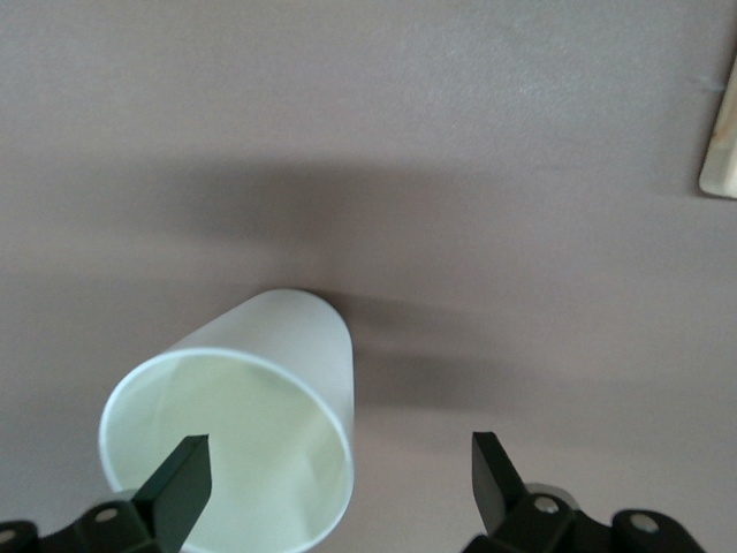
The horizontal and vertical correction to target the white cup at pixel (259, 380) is 4.0 cm to the left and 0.8 cm up.
